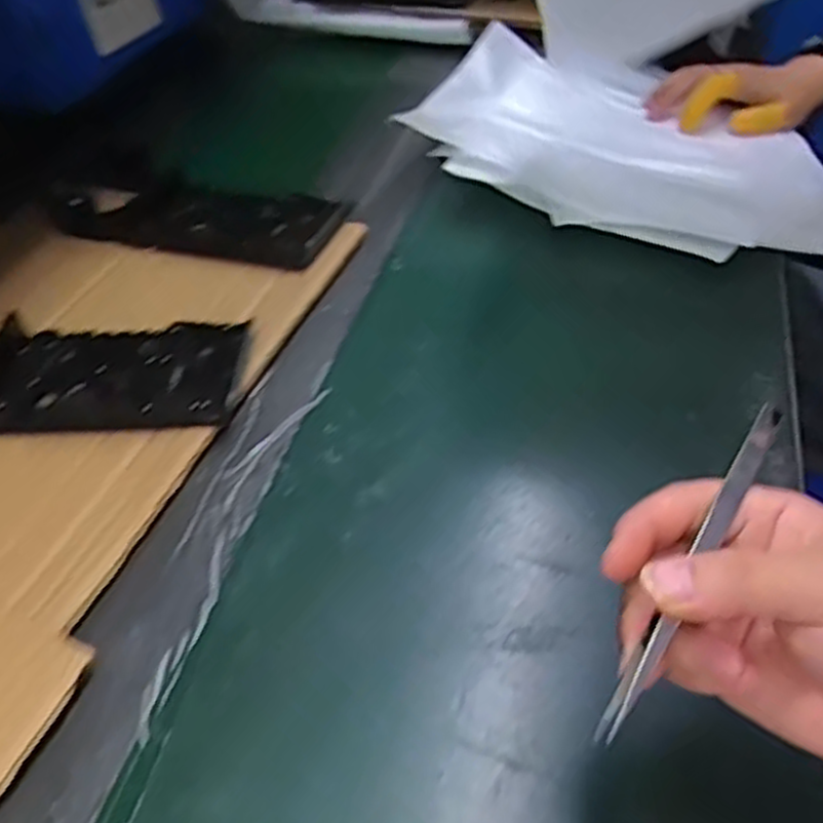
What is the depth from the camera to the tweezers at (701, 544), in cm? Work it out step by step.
Opposite edges: (776, 408), (599, 744)
Physical size parallel to the image plane ≈ 12.3 cm
Apparent size = √((776 − 599)² + (744 − 408)²) = 380 px
Focal length ≈ 820 px
Depth = focal length × physical size ÷ apparent size = 820 × 12.3 ÷ 380 = 26.5 cm
